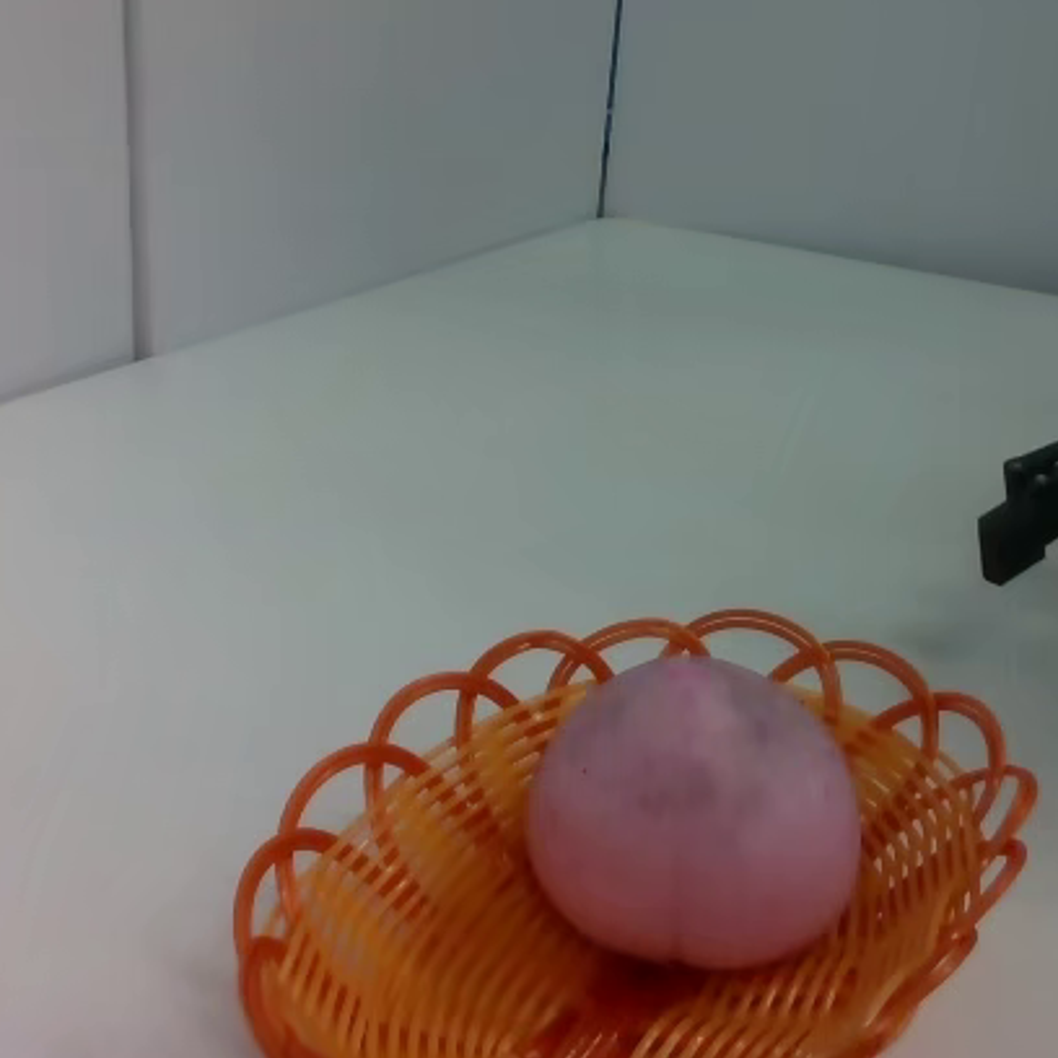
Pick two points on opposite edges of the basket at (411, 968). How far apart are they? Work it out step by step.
Real span ≈ 12.9 cm
Opposite edges: (258, 854), (1022, 854)
Apparent span = 1022 - 258 = 764 px
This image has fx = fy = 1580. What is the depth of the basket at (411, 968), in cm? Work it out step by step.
Depth = focal length * real span / apparent span = 1580 * 12.9 / 764 = 26.7 cm
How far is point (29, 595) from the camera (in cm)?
42.8
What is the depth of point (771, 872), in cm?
27.4
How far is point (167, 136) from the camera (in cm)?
57.6
